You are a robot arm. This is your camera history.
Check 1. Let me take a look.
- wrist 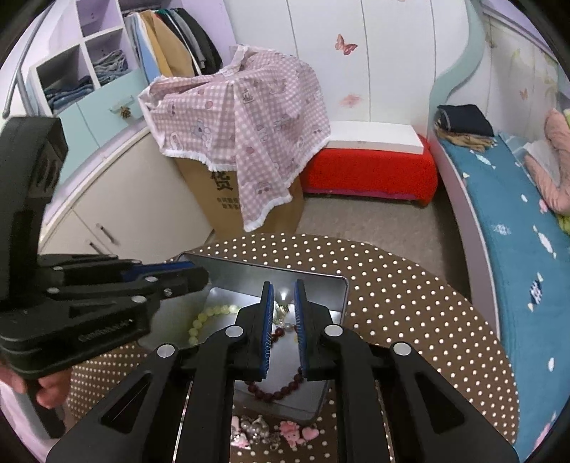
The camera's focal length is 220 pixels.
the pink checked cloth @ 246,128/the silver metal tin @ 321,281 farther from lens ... pink checked cloth
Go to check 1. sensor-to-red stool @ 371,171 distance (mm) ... 1061
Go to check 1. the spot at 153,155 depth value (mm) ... 783
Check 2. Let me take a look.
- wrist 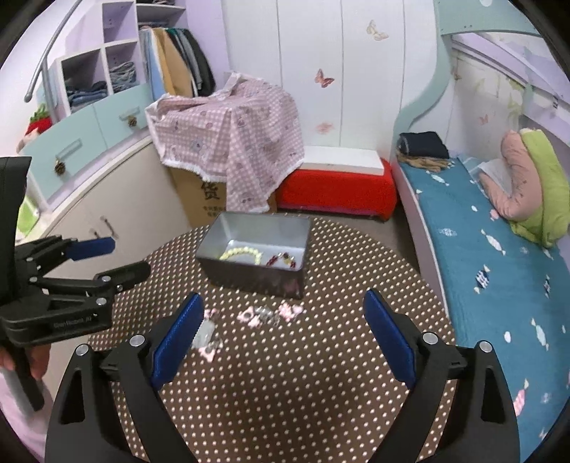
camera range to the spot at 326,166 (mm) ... 1278
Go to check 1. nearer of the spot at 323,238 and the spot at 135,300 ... spot at 135,300
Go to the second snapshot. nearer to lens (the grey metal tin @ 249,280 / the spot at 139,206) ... grey metal tin @ 249,280
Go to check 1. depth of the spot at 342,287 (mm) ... 145
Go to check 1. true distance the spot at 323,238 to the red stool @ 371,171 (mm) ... 981
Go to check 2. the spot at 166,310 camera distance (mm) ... 291
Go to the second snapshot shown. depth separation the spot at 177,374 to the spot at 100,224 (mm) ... 436
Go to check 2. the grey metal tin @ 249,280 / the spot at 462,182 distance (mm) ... 1431
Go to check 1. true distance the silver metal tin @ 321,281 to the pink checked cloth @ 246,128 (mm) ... 621
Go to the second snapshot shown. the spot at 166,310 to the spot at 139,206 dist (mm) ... 793
